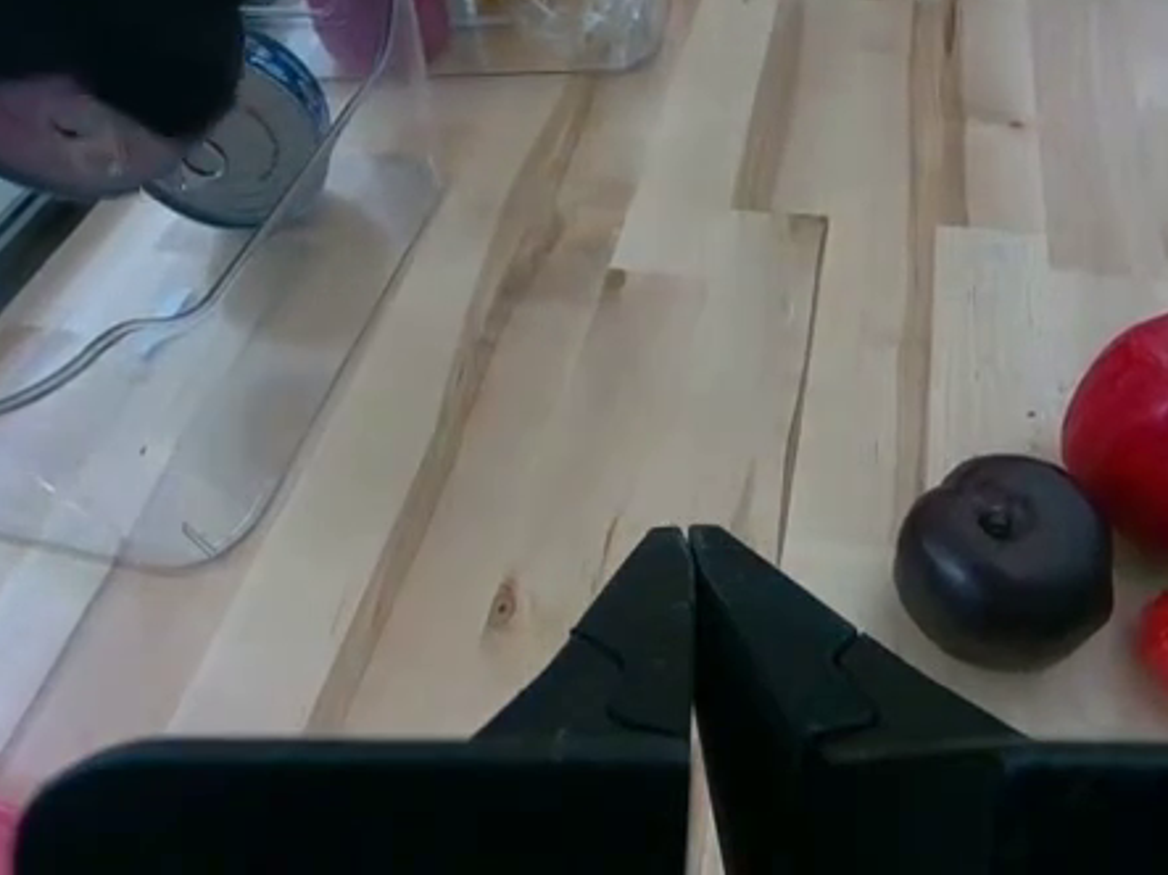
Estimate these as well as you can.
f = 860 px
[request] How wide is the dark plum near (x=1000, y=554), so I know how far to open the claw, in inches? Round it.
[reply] The breadth of the dark plum near (x=1000, y=554) is about 2in.
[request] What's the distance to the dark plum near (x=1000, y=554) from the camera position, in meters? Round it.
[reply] The depth of the dark plum near (x=1000, y=554) is 0.22m.
